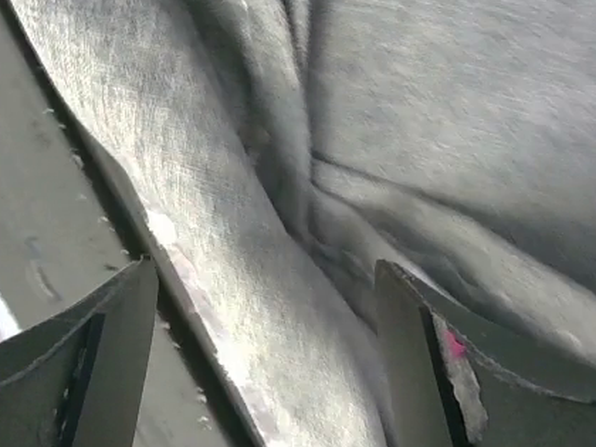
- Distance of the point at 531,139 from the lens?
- 6.5 in
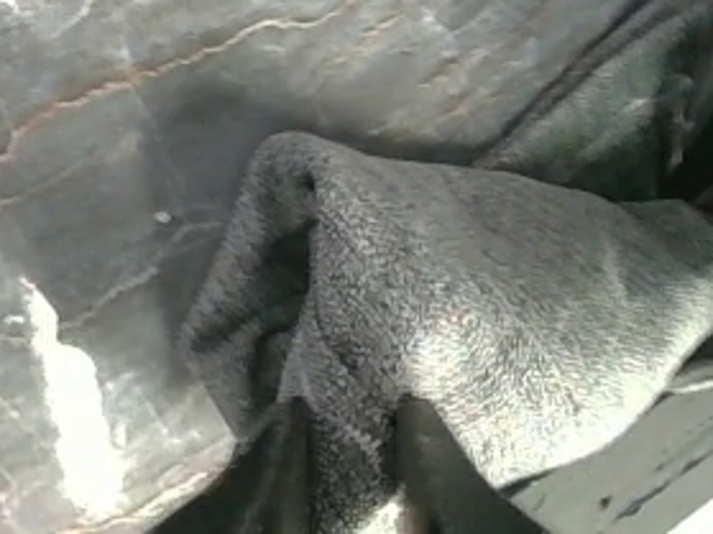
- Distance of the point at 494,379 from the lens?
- 6.4 in
